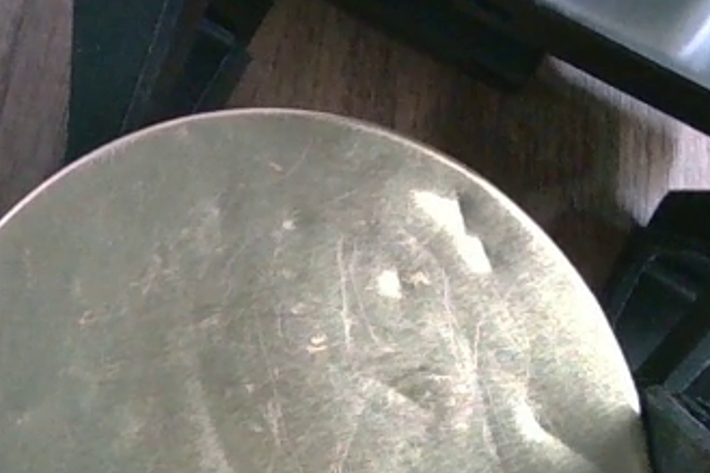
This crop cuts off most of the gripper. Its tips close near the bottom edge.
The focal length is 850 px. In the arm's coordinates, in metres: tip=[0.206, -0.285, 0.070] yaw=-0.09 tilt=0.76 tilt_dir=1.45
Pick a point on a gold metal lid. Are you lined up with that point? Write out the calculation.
Gold metal lid: at (266, 387)
Where the gripper would land if it went straight down: (264, 454)
Error right in the image ≈ 0.000 m
Error up in the image ≈ 0.007 m
Image right, in the arm's axes = (cos(yaw), sin(yaw)) = (cos(-0.09), sin(-0.09)) = (0.996, -0.090)
Image up, in the arm's axes = (-sin(yaw), cos(yaw)) = (0.090, 0.996)
Move = error right × image right + error up × image up = 0.000 × (0.996, -0.090) + 0.007 × (0.090, 0.996) = (0.001, 0.007) m
Goal = tip + move = (0.206, -0.285) + (0.001, 0.007) = (0.207, -0.278) m
Distance to move = √(0.001² + 0.007²) = 0.007 m
Lined up (within 0.02 m)? 0.007 < 0.02, so yes
